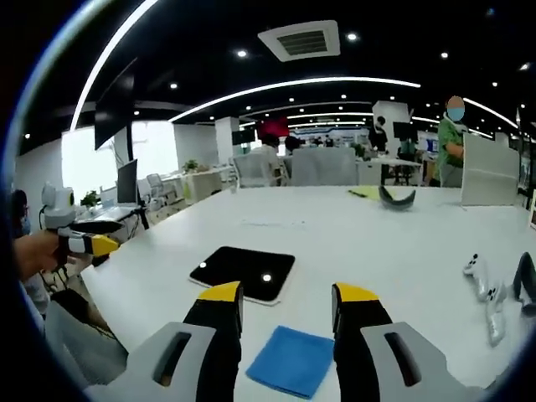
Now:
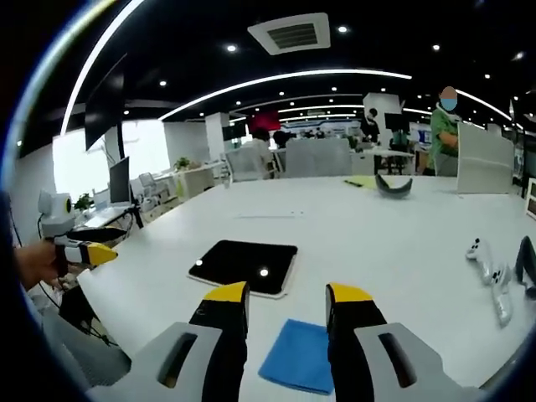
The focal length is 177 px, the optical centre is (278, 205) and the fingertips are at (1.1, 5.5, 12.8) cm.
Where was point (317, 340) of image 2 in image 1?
[305, 347]
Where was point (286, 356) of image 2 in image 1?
[274, 360]
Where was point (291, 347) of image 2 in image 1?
[280, 351]
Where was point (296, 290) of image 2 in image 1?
[289, 298]
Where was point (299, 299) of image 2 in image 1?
[292, 307]
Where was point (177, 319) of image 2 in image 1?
[171, 319]
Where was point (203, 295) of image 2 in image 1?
[198, 294]
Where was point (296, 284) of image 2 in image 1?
[290, 292]
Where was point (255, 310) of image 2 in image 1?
[249, 315]
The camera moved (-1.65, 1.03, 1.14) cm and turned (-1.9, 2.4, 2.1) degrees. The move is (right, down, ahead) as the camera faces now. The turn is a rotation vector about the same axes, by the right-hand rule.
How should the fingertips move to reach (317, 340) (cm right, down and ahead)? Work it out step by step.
In image 1: (305, 347)
Lens distortion: too large to triangulate
Depth: about 18.5 cm
Right of the camera: about 5.3 cm
Down from the camera: about 18.5 cm
Offset = (right, down, depth) - fingertips = (5.3, 18.5, 18.5) - (1.1, 5.5, 12.8) = (4.2, 13.0, 5.7) cm
Is that point where the fingertips would close? no
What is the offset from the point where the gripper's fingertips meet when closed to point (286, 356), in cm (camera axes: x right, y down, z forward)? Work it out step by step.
In image 1: (274, 360)
Lens distortion: too large to triangulate
Depth: about 16.8 cm
Right of the camera: about 1.1 cm
Down from the camera: about 19.8 cm
Offset = (right, down, depth) - fingertips = (1.1, 19.8, 16.8) - (1.1, 5.5, 12.8) = (0.0, 14.3, 4.0) cm
Is that point where the fingertips would close? no
